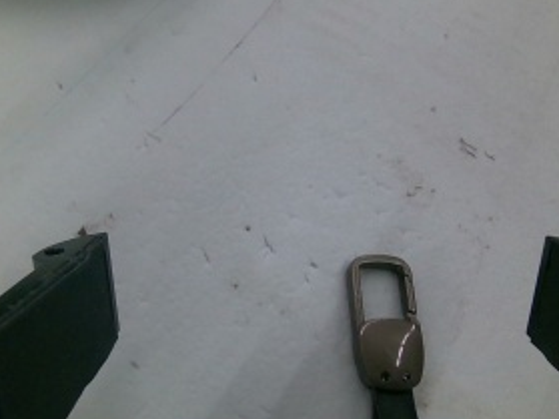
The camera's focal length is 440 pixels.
Question: For a 1.9 inches opening, is the silver carabiner-like clip at <385, 337> narrow enough? Answer yes or no.
Answer: yes

